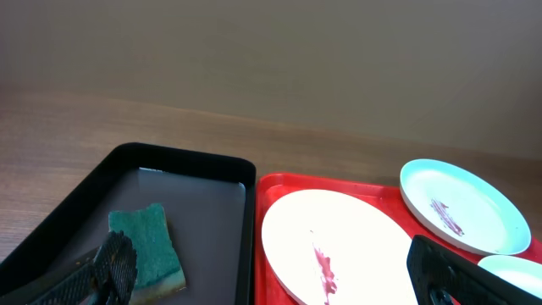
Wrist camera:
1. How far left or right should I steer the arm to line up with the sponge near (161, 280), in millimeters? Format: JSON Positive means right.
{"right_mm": -92}
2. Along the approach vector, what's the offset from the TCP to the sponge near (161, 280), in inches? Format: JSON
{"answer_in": 3.4}
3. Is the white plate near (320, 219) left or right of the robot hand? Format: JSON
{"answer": "right"}
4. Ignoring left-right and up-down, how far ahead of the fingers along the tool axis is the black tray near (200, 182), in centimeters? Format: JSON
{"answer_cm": 25.6}
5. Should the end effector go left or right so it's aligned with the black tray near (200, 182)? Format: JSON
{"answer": "left"}
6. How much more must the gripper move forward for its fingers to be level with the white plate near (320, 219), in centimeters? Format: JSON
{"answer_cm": 21.2}
